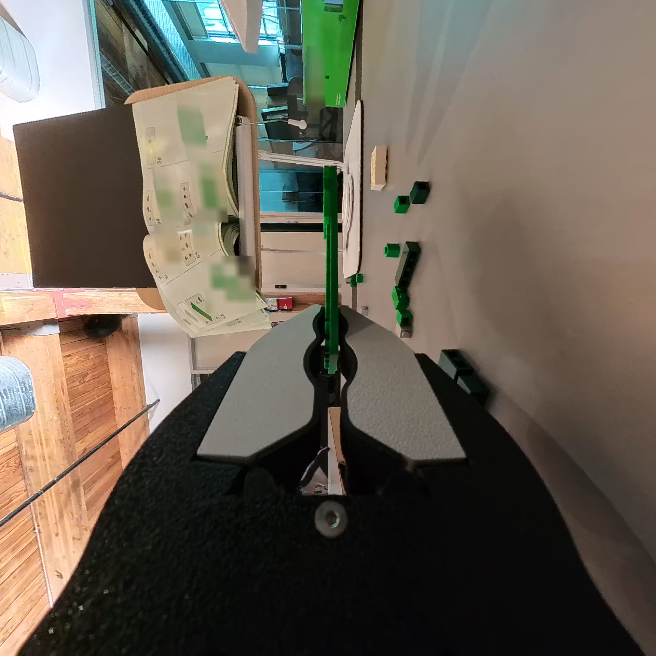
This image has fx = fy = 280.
Tell me how far into the scene the spot at [463, 273] sits, measured from the camera. Answer in centimeters. Format: JSON
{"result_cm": 13}
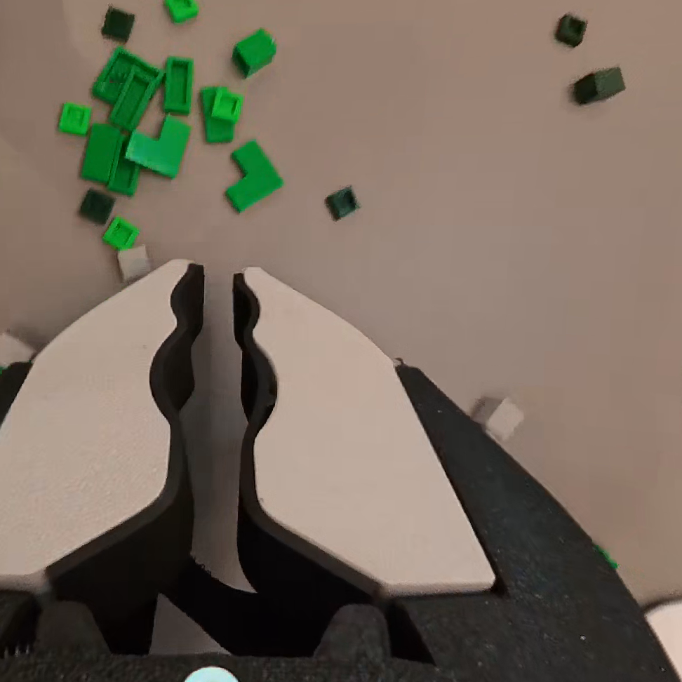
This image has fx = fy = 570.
Tell me how far into the scene the spot at [305, 76] sits, measured from the camera. Answer in centimeters. Format: JSON
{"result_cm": 17}
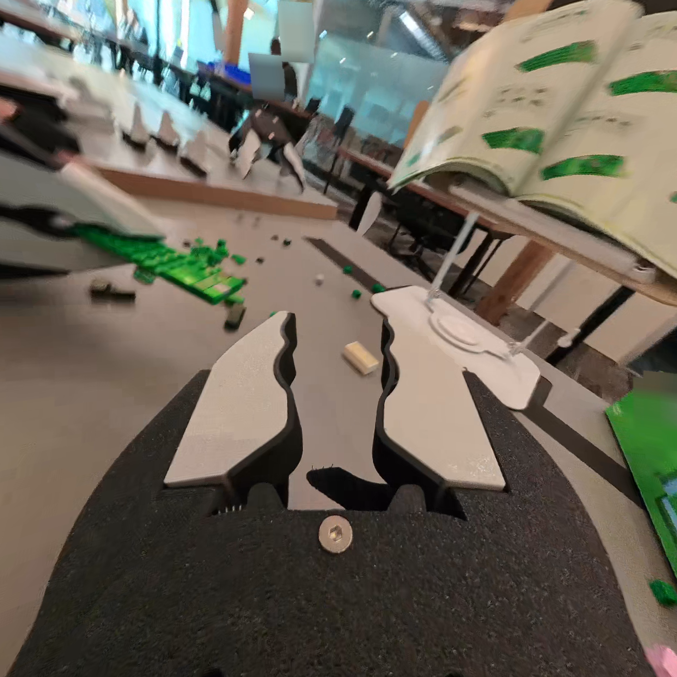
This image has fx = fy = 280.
Tell me how far into the scene the spot at [272, 188] sits, measured from the camera. Answer in centimeters. Format: JSON
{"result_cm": 56}
